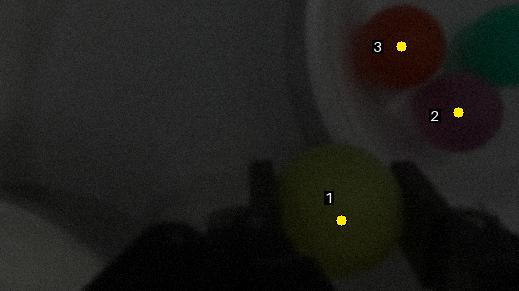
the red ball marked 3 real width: 4.4 cm
